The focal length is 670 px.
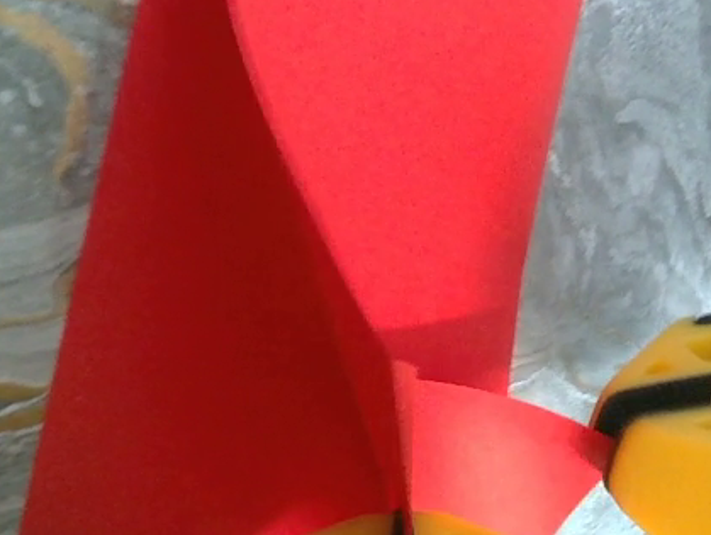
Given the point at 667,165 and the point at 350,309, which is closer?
the point at 350,309

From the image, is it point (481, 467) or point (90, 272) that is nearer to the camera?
point (90, 272)

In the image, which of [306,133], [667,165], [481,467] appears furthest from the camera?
[667,165]

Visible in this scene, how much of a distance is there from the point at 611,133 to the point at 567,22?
0.125ft

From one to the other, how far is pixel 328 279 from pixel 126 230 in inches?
1.28

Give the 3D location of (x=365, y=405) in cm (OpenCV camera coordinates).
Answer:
(0.2, 2.2, 10.7)

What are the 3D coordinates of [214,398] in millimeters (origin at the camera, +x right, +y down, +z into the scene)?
(-18, 17, 87)

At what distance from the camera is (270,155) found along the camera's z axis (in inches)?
3.48

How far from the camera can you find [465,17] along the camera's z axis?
114 mm

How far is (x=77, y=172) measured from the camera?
0.071 meters

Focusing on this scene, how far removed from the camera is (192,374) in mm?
84

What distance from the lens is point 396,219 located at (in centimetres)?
11.1

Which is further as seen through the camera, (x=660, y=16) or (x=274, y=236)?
(x=660, y=16)

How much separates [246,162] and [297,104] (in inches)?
0.49

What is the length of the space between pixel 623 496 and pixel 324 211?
0.218ft

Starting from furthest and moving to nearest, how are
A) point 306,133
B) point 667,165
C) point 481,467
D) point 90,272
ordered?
point 667,165
point 481,467
point 306,133
point 90,272

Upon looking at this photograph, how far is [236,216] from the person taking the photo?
0.086 metres

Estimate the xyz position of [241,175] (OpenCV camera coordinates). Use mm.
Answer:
(-14, -11, 85)

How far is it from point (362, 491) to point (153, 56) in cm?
7.4

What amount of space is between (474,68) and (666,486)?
3.02 inches

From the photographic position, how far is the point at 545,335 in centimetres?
15.7

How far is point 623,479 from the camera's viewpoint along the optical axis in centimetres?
10.4

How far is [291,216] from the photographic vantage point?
0.092 meters
